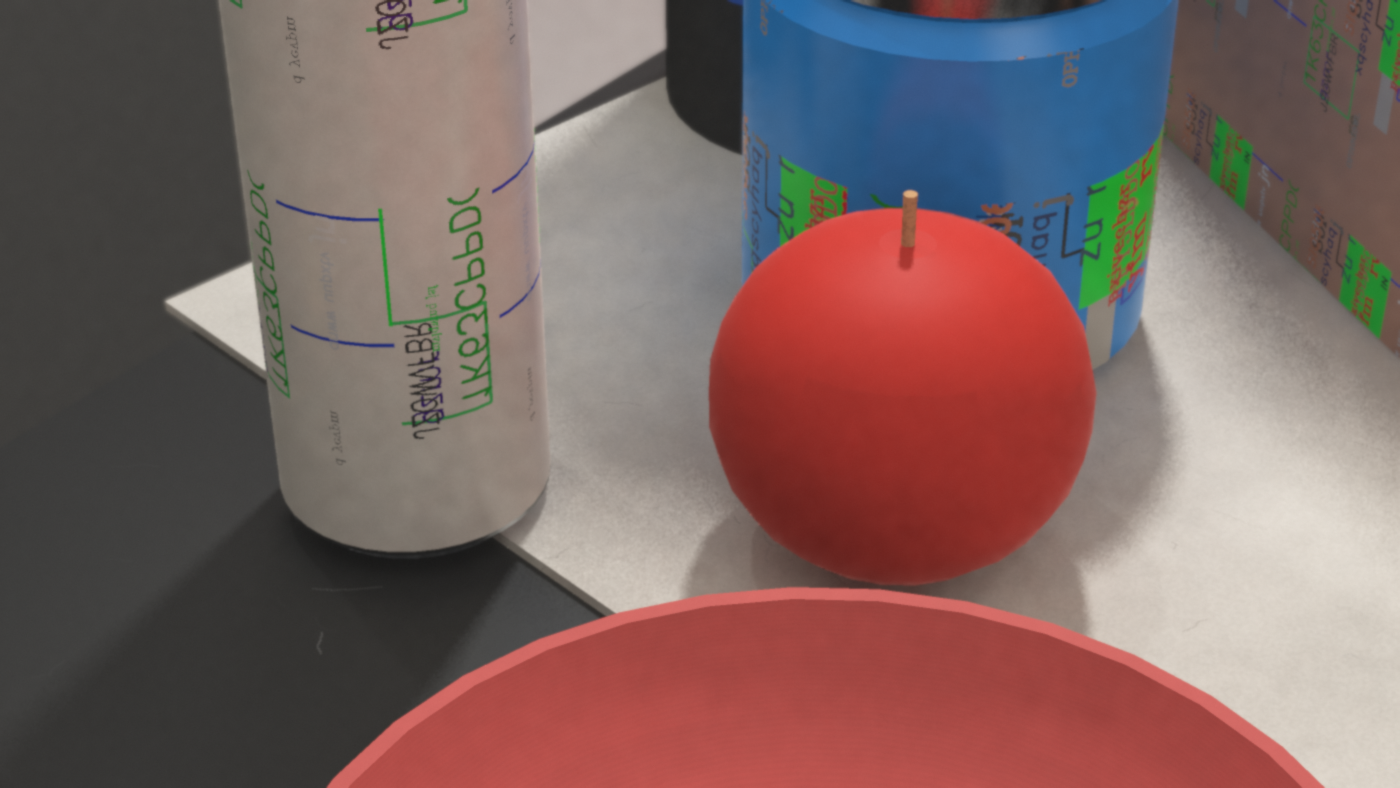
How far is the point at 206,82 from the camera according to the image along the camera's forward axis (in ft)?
3.374

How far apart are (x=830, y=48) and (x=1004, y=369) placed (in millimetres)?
79

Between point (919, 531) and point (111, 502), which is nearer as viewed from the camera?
point (919, 531)

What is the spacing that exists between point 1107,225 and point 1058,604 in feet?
0.266

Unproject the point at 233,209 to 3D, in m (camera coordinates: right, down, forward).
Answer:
(-0.201, -0.080, 1.069)

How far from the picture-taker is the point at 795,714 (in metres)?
0.407

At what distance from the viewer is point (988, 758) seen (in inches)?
15.78

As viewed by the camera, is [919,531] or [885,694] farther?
[919,531]

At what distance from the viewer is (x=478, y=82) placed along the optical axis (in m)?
0.419

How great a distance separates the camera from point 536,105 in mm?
2348

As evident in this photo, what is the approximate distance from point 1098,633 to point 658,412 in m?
0.108

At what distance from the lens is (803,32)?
0.473 metres

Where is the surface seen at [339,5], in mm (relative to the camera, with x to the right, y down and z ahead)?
(-59, -63, 402)

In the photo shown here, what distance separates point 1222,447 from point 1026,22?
0.327 feet

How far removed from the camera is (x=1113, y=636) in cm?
45.4

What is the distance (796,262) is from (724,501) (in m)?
0.063

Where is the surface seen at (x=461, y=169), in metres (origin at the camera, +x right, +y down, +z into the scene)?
(-0.041, -0.039, 0.425)

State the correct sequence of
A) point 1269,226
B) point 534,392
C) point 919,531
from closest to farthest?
1. point 919,531
2. point 534,392
3. point 1269,226

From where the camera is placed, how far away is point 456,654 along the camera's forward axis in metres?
0.454

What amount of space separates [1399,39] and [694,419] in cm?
16.3

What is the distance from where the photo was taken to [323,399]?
45.1cm

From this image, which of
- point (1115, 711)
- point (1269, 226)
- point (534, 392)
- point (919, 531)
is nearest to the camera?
point (1115, 711)
